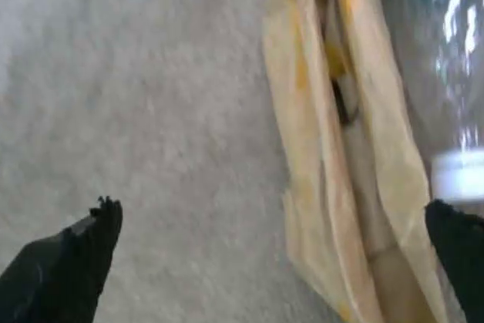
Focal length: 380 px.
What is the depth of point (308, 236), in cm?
21.0
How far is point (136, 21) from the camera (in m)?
0.277
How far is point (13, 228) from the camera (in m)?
0.283
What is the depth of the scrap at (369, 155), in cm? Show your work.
Real span ≈ 7.1 cm
Opposite edges: (288, 167), (417, 149)
Span in pixels = √((417 - 288)² + (167 - 149)²) = 130 px
Distance = focal length · real span / span in pixels = 380 · 7.1 / 130 = 20.8 cm
